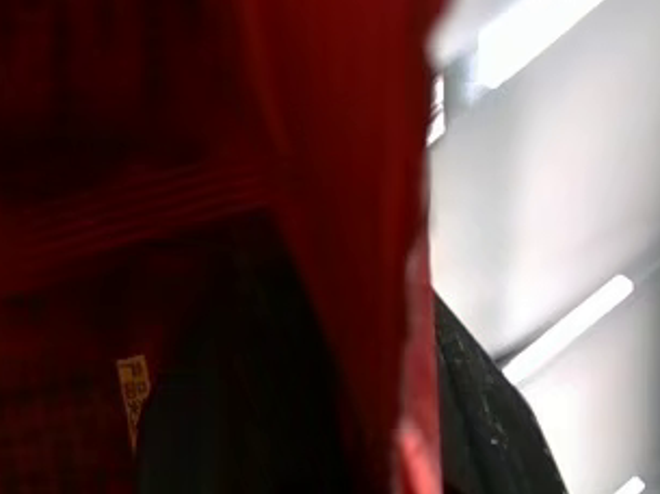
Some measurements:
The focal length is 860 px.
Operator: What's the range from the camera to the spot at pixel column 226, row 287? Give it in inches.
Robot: 3.0 in
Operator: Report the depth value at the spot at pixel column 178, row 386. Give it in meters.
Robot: 0.068 m
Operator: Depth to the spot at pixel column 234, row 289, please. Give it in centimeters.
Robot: 7.7 cm
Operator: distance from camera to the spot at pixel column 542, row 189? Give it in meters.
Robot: 0.275 m
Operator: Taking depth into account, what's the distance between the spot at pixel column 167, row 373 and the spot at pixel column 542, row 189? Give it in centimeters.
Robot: 22.1 cm
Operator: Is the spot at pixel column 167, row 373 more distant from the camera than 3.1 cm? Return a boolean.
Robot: True
